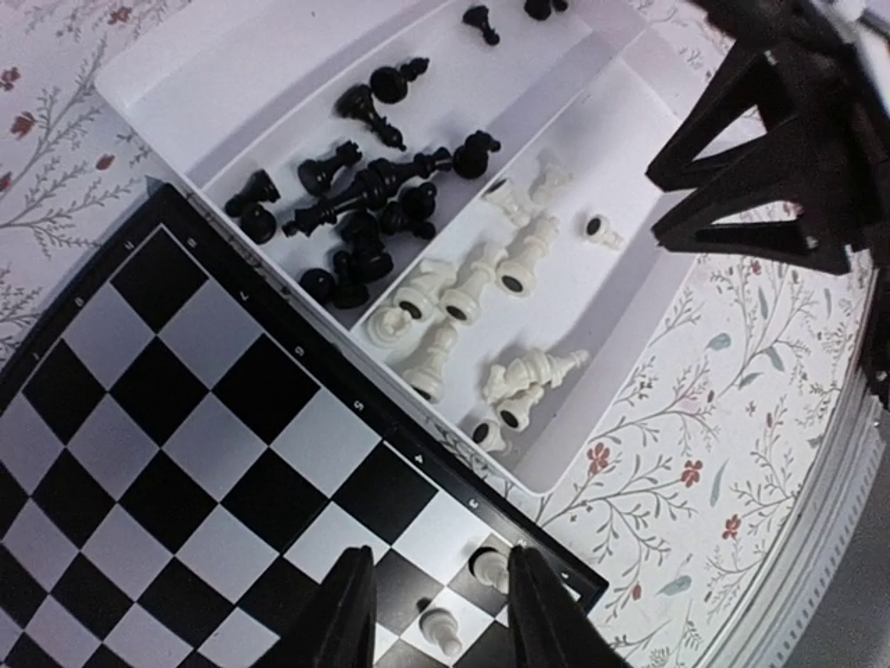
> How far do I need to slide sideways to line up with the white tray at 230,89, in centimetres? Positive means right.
-10.3
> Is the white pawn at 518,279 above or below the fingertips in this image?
Above.
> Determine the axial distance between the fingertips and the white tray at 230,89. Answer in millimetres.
162
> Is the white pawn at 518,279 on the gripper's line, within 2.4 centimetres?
No.
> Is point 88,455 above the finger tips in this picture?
Yes.
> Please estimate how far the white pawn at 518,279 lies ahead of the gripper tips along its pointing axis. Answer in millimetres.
135
